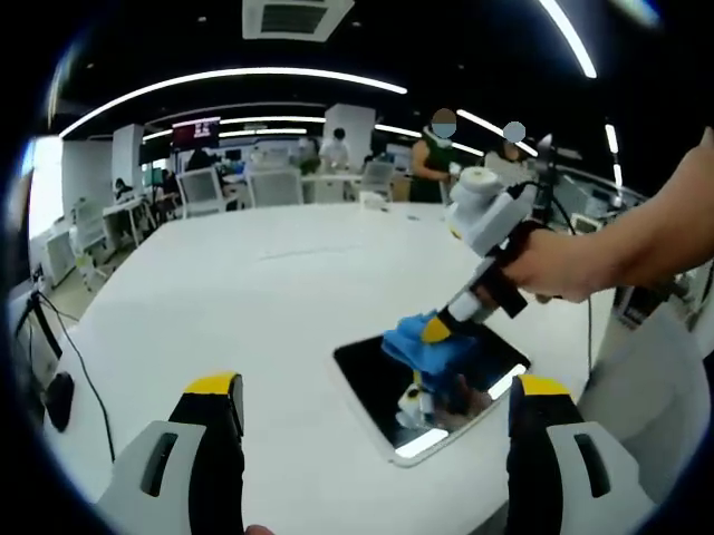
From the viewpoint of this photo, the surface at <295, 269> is 0.467 metres away.
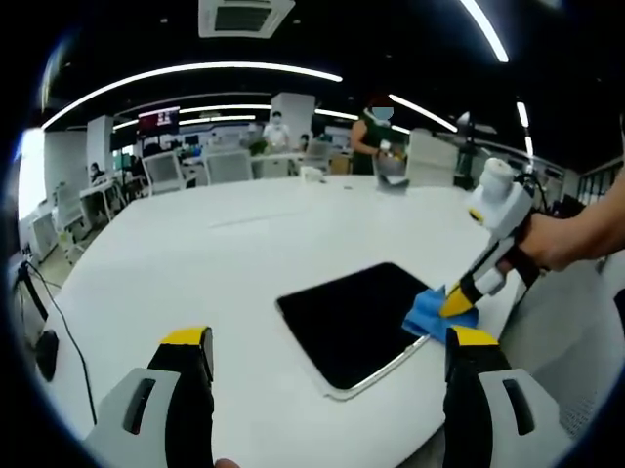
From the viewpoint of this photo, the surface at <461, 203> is 0.999 metres away.
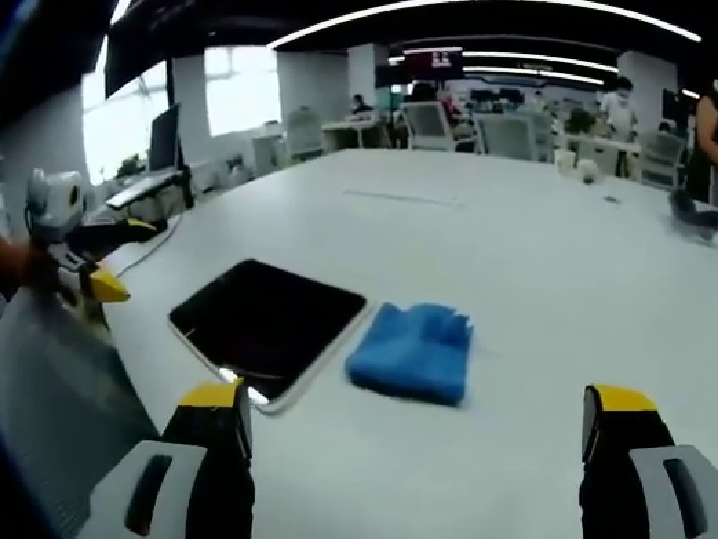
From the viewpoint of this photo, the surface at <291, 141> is 3.458 metres away.
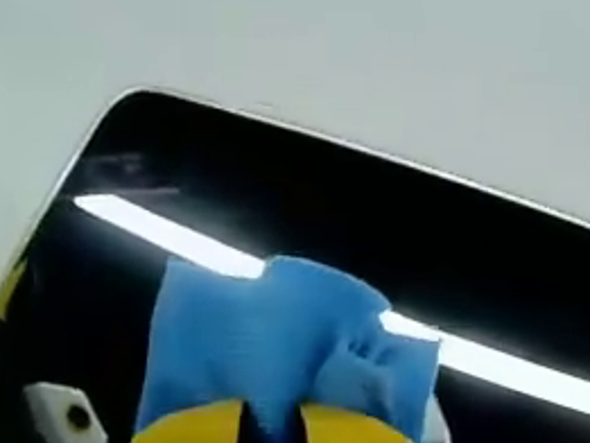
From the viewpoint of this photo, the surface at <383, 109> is 0.171 metres away.
